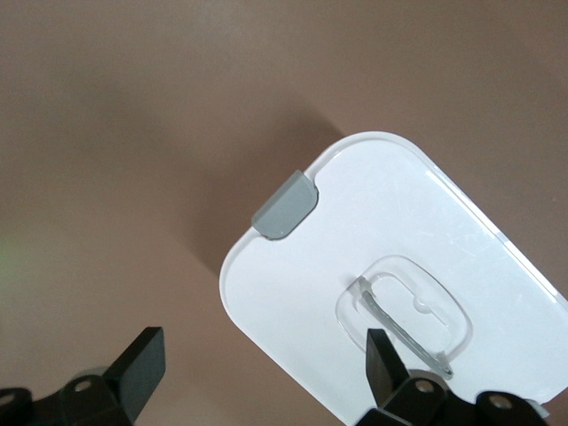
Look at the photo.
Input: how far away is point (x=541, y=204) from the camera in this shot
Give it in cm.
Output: Roughly 45.1 centimetres.
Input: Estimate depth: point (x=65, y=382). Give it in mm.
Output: Roughly 524 millimetres.
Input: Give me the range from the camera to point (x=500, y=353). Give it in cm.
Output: Roughly 32.5 centimetres.
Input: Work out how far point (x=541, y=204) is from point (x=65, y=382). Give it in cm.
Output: Roughly 73.5 centimetres.
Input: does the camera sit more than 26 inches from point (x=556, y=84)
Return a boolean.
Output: False
